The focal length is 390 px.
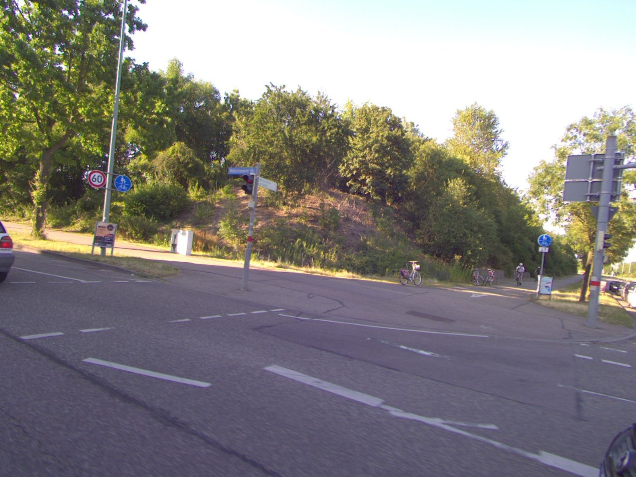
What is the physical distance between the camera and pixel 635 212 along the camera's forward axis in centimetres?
1914

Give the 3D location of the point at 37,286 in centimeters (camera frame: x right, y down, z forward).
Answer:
(-574, 95, 807)

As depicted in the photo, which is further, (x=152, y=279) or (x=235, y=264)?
(x=235, y=264)

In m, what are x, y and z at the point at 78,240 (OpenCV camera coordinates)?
(-12.25, 0.10, 20.24)

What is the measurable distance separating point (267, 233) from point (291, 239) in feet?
4.43

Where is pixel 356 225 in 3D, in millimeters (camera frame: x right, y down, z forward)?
(2758, -899, 27965)

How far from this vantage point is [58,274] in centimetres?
989

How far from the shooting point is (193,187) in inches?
1139

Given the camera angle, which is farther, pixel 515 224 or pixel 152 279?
pixel 515 224

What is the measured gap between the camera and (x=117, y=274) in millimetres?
11312

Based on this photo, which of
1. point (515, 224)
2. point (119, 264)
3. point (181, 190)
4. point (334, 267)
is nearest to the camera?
point (119, 264)

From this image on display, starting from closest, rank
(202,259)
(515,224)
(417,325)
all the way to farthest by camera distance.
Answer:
(417,325), (202,259), (515,224)

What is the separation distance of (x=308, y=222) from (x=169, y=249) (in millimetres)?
8770

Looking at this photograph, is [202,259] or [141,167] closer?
[202,259]

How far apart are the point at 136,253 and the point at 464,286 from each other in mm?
17859

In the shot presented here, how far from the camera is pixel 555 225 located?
19.9 m

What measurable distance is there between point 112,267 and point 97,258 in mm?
1947

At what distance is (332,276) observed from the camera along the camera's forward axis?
17.7 m

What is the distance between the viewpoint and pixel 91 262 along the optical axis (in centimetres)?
1249

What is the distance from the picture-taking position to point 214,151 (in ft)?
137

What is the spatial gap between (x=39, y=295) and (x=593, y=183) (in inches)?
638

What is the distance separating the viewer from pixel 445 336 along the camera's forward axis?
8.61 m

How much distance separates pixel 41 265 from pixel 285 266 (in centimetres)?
972
